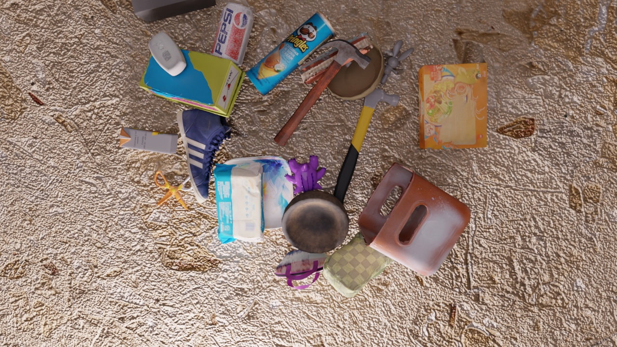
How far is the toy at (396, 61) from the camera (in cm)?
107.2
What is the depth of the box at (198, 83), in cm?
104.7
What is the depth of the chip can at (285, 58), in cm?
106.0
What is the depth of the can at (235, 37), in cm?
106.4
